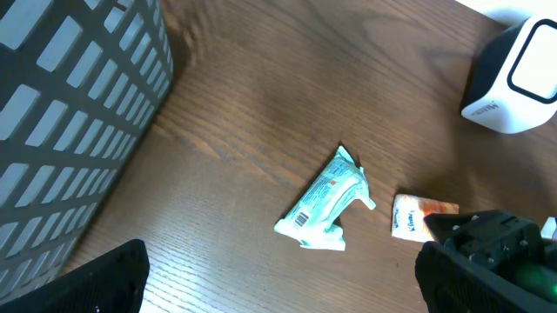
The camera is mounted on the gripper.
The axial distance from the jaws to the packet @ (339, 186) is 198 mm.
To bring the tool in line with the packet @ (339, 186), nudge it right.
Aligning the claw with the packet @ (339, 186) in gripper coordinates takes 67 mm right and 96 mm down.
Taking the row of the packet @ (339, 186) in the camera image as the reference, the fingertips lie below it.
